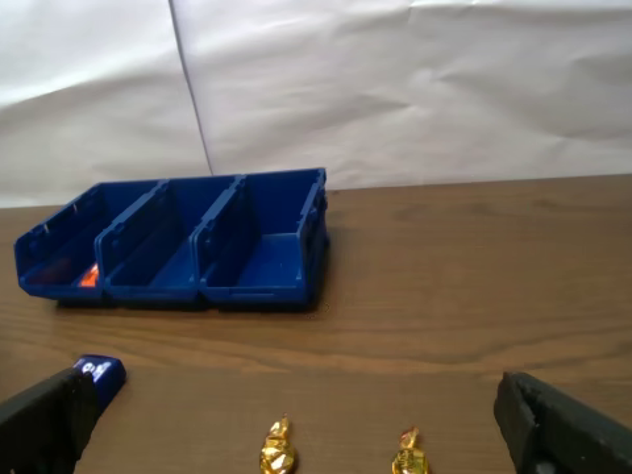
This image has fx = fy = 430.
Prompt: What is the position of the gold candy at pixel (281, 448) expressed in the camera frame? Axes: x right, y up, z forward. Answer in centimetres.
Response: (-1.2, -13.0, 26.9)

